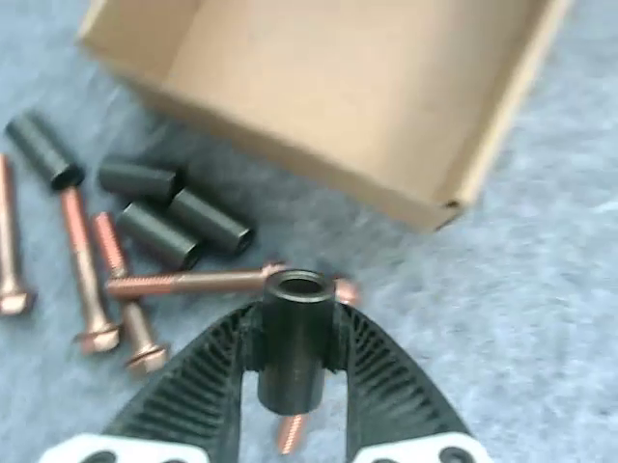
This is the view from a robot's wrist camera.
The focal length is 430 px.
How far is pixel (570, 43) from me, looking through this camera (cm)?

19.8 cm

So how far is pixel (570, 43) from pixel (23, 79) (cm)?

26.0 cm

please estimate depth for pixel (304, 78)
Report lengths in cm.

20.3 cm

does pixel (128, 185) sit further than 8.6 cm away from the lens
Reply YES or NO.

YES

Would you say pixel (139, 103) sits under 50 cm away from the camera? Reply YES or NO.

YES

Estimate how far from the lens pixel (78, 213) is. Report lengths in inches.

7.8 in

